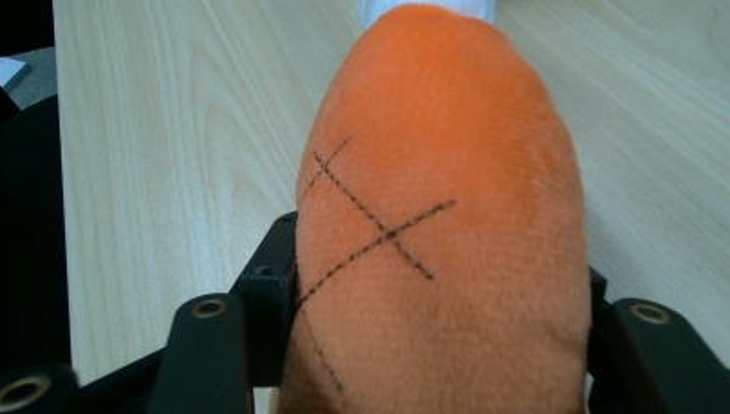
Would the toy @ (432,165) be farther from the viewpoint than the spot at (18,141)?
No.

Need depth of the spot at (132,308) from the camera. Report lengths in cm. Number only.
12.8

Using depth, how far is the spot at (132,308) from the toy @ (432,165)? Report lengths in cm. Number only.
11.6

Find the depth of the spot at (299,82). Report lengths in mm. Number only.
163

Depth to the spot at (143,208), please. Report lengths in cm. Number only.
14.6

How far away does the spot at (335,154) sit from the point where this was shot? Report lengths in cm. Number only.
7.3

